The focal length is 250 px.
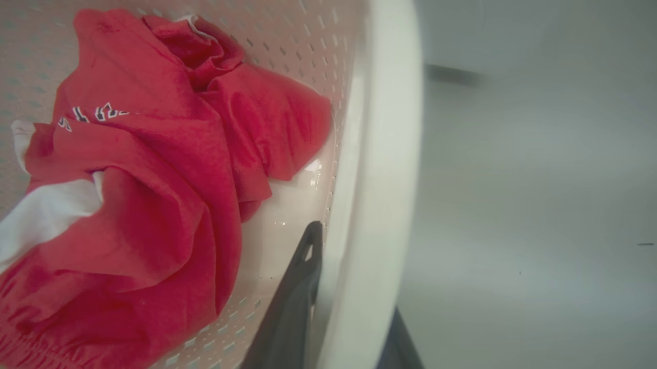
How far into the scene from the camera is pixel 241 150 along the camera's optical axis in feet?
0.483

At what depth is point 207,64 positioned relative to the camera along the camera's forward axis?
148mm

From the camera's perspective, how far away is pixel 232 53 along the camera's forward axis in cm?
15.6

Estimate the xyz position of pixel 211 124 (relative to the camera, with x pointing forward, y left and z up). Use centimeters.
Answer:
(13.0, 6.0, 4.1)

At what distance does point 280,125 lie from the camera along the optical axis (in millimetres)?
150

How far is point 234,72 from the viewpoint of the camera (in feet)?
0.487

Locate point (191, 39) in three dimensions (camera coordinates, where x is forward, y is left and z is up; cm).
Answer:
(14.3, 7.8, 9.5)

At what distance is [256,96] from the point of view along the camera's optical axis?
147 millimetres

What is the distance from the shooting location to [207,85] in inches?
5.88

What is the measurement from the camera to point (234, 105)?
0.472 feet

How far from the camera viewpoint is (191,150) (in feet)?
0.422
